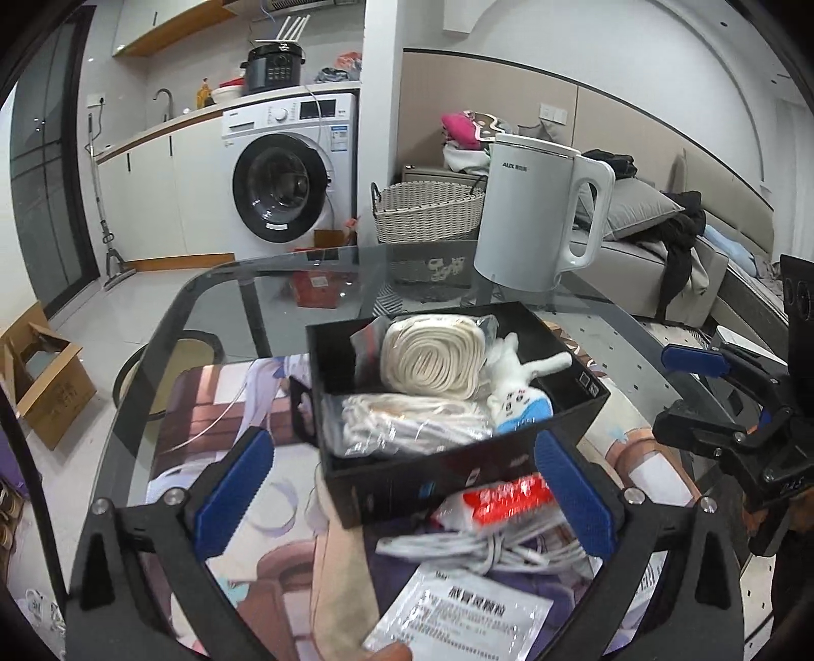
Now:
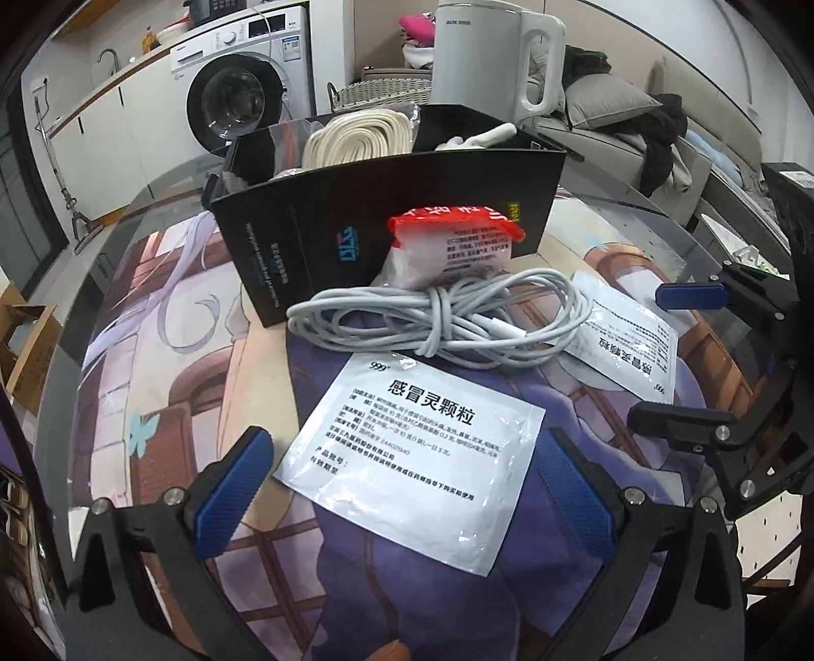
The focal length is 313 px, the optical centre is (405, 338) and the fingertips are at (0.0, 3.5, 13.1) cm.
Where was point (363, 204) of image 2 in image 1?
[447, 470]
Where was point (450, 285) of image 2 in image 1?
[502, 531]
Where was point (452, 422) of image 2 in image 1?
[490, 614]
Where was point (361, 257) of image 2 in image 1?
[433, 494]
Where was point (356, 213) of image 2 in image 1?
[437, 474]
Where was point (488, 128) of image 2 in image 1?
[545, 343]
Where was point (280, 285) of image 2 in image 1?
[366, 512]
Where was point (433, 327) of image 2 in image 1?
[486, 559]
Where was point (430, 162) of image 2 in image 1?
[501, 442]
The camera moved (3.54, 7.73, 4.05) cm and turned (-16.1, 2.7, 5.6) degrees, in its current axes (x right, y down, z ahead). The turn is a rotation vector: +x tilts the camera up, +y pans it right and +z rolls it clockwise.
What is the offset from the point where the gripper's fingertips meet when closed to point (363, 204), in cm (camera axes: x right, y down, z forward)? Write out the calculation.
Same point in image 1: (447, 470)
Lens distortion: too large to triangulate
Depth by eye: about 11.7 cm
Right of the camera: about -1.7 cm
Down from the camera: about -5.4 cm
From the fingertips = (right, down, depth) - fingertips = (-1.7, -5.4, 11.7) - (0.0, 3.5, 13.1) = (-1.7, -8.9, -1.4) cm
Would the fingertips close on that exact spot? no
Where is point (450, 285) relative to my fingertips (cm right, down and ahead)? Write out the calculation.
Same point in image 1: (502, 531)
Lens distortion: too large to triangulate
Depth by eye: about 12.5 cm
Right of the camera = (x - centre x) * depth / focal length = (450 - 405) * 12.5 / 313 = 1.8 cm
Down from the camera = (y - centre y) * depth / focal length = (285 - 338) * 12.5 / 313 = -2.1 cm
From the fingertips = (right, down, depth) - fingertips = (1.8, -2.1, 12.5) - (0.0, 3.5, 13.1) = (1.8, -5.6, -0.6) cm
Would the fingertips close on that exact spot? no
